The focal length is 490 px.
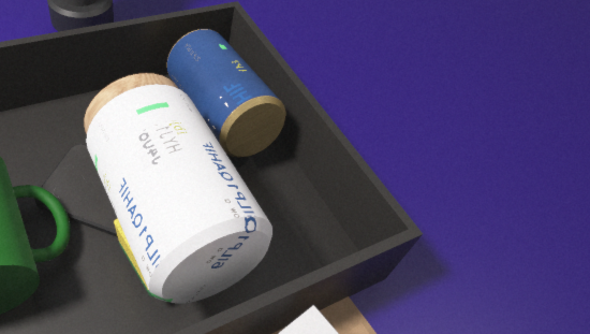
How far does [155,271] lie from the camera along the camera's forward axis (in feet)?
0.93

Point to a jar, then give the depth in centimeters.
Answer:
(174, 189), 29.4 centimeters

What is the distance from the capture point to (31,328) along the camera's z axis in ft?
1.09

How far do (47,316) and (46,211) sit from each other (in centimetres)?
9.0

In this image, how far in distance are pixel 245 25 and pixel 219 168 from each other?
0.23 meters

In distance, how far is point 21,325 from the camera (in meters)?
0.33

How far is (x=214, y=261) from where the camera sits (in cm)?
30.2

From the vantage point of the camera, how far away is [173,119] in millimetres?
329

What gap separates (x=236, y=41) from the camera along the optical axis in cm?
52.0

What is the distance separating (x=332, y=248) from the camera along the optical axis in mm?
434

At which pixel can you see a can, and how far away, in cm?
[226, 92], 41.1 cm

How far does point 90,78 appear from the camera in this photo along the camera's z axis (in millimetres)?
470

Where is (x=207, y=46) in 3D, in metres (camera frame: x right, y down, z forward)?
(-0.081, -0.110, 0.448)

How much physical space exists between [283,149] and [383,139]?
4.52 inches

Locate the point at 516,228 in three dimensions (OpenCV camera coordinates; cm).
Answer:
(21.1, 5.9, 50.1)
